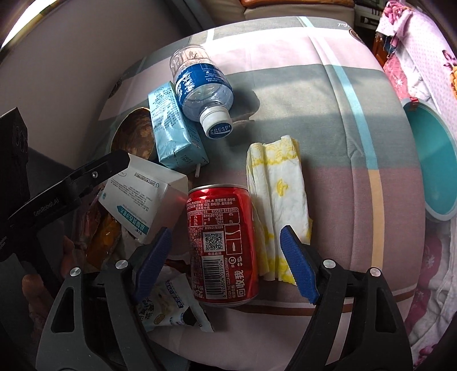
> Check which of the light blue milk carton and the red cola can is farther from the camera.
The light blue milk carton.
> I'm about to grab the red cola can. How wide is it (mm)?
50 mm.
> Report the depth value at the blue label. Give it in mm.
159 mm.
> I want to know how far the cloth-covered table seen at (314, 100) is from the camera. Give it in mm.
173 mm.
